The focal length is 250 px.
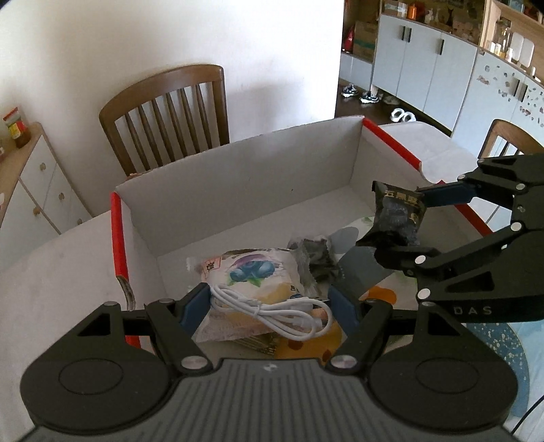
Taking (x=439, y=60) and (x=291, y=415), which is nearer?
(x=291, y=415)

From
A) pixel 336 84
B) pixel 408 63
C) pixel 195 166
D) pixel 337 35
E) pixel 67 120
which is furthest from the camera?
pixel 408 63

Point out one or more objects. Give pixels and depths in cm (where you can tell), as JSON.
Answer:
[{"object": "blueberry-printed pouch", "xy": [251, 272], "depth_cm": 17.9}, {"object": "coiled white cable", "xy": [272, 309]}]

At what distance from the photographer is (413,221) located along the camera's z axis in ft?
0.519

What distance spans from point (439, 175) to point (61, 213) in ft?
3.317

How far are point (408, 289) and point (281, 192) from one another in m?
0.176

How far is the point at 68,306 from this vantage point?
231 millimetres

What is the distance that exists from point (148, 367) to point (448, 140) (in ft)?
2.068

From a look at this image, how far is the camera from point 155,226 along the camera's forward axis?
0.243 meters

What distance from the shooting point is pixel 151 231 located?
243mm

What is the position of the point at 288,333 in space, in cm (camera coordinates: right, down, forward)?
(1.1, 5.8, 13.1)

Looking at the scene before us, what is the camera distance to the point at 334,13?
0.794 metres

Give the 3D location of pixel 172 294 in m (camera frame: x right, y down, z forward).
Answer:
(-0.101, 0.071, 0.247)

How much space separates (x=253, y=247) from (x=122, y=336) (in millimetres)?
219

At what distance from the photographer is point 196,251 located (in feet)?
0.916

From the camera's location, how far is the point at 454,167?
0.383 meters

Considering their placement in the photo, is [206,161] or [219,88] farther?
[219,88]

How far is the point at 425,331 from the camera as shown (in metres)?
0.066
